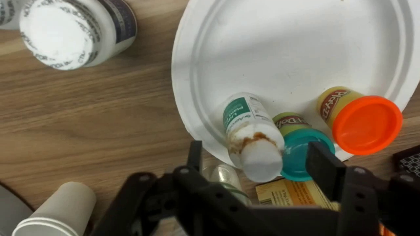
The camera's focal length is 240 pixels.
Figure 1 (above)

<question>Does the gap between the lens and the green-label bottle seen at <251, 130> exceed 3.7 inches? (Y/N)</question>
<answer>Y</answer>
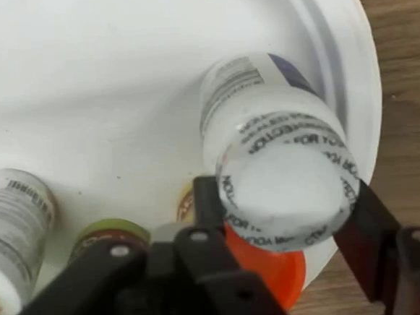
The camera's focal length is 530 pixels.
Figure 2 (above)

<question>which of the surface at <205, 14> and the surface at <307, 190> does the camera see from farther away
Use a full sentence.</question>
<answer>Between the surface at <205, 14> and the surface at <307, 190>, the more distant from the lens is the surface at <205, 14>.</answer>
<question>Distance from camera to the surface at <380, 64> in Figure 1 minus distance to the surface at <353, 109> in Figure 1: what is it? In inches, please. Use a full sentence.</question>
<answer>The difference in camera distance, the surface at <380, 64> in Figure 1 minus the surface at <353, 109> in Figure 1, is 1.3 inches.</answer>
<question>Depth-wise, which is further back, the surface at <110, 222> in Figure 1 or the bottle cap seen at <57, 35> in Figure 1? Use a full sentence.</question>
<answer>Of the surface at <110, 222> in Figure 1 and the bottle cap seen at <57, 35> in Figure 1, the one farther from the camera is the bottle cap seen at <57, 35> in Figure 1.</answer>
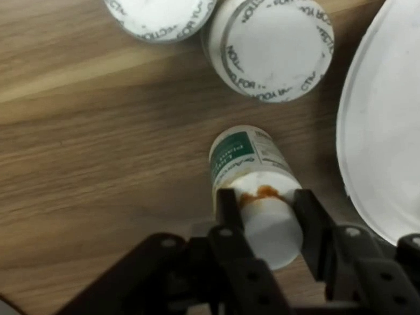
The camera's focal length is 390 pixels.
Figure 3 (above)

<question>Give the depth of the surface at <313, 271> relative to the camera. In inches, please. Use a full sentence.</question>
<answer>Seen from the camera, the surface at <313, 271> lies at a depth of 5.7 inches.</answer>
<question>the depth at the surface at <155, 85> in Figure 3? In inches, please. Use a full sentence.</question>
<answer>The distance from the camera to the surface at <155, 85> in Figure 3 is 8.9 inches.</answer>
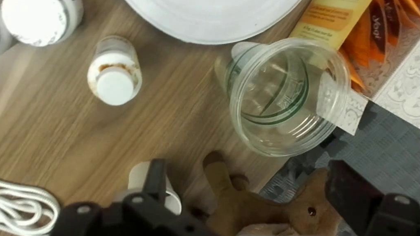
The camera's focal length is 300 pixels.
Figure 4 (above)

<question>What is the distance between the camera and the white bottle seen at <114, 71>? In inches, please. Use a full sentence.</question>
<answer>The camera is separated from the white bottle seen at <114, 71> by 8.3 inches.</answer>
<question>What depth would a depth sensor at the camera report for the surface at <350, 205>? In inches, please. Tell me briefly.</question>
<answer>The camera depth at the surface at <350, 205> is 5.5 inches.</answer>
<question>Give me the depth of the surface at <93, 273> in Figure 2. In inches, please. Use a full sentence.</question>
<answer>The camera is separated from the surface at <93, 273> in Figure 2 by 4.3 inches.</answer>
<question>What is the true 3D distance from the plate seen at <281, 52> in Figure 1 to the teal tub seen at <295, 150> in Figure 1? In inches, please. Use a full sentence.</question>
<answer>The 3D distance between the plate seen at <281, 52> in Figure 1 and the teal tub seen at <295, 150> in Figure 1 comes to 3.5 inches.</answer>
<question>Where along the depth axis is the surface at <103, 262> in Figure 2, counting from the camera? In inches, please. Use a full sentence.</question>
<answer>The z-distance from the camera to the surface at <103, 262> in Figure 2 is 4.5 inches.</answer>
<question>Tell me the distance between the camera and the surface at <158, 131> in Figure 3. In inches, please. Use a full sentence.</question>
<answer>The surface at <158, 131> in Figure 3 lies at roughly 9.3 inches from the camera.</answer>
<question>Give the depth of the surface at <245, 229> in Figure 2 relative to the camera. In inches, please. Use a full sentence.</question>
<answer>From the lens, the surface at <245, 229> in Figure 2 is about 6.0 inches away.</answer>
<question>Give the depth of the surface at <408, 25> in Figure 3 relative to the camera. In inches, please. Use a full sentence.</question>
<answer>The camera depth at the surface at <408, 25> in Figure 3 is 8.7 inches.</answer>
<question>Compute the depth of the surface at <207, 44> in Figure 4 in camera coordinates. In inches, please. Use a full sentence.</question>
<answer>The surface at <207, 44> in Figure 4 has a depth from the camera of 11.7 inches.</answer>
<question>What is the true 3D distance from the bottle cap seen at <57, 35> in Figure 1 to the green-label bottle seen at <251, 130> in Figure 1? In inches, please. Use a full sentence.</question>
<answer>The actual distance between the bottle cap seen at <57, 35> in Figure 1 and the green-label bottle seen at <251, 130> in Figure 1 is close to 5.1 inches.</answer>
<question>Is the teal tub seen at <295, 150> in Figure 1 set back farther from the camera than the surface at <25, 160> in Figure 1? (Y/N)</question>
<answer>N</answer>
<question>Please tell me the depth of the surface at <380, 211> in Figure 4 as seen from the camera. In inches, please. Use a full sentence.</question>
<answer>The distance between the lens and the surface at <380, 211> in Figure 4 is 4.2 inches.</answer>
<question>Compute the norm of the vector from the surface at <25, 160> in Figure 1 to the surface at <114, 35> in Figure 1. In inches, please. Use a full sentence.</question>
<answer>The real-world distance between the surface at <25, 160> in Figure 1 and the surface at <114, 35> in Figure 1 is approximately 8.3 inches.</answer>
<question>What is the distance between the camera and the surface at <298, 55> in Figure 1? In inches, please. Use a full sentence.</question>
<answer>From the lens, the surface at <298, 55> in Figure 1 is about 8.6 inches away.</answer>
